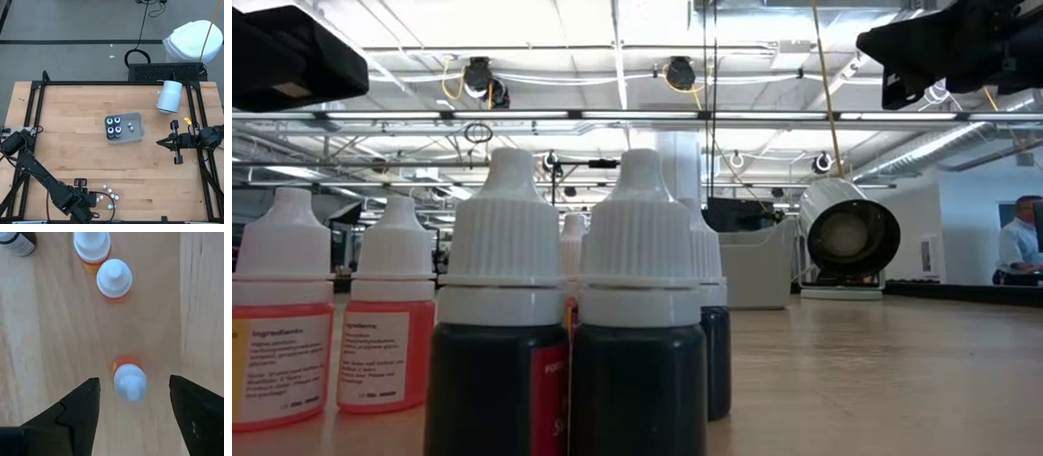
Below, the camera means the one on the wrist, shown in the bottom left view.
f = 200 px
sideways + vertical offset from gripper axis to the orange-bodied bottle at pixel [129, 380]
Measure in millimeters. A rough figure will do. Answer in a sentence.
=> Move 3 millimetres to the left and 6 millimetres up.
